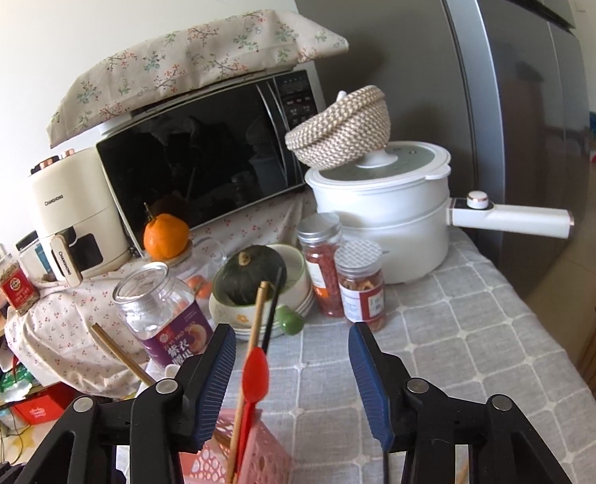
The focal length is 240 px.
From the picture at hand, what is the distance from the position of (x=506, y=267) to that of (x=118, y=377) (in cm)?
96.1

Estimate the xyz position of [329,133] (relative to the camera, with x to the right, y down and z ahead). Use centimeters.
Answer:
(4.6, -16.0, 40.5)

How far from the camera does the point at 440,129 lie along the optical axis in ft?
1.710

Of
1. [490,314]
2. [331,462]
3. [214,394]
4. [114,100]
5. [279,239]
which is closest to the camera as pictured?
[214,394]

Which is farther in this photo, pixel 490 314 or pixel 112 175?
pixel 112 175

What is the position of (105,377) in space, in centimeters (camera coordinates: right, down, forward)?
(-48.9, 34.1, 55.9)

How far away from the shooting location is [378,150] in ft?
1.416

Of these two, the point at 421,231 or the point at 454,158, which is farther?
the point at 454,158

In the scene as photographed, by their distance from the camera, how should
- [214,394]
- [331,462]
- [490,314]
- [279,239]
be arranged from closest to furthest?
[214,394], [331,462], [490,314], [279,239]

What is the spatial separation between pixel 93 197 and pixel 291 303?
505 mm

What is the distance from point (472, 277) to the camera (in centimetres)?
40.9

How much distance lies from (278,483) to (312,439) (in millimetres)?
69

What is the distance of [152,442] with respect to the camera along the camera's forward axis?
0.165 ft

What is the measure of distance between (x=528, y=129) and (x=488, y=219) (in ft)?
0.928

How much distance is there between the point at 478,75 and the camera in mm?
374

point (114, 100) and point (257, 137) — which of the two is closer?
point (114, 100)

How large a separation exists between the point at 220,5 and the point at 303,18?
0.454m

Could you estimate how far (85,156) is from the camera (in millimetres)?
504

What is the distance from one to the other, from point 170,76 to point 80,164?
28.8 cm

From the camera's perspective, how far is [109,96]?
390 mm

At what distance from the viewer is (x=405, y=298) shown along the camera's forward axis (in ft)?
1.380

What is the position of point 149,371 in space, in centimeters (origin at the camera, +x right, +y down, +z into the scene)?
(-25.0, 21.6, 40.6)

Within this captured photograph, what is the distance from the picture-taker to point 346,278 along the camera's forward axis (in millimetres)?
343
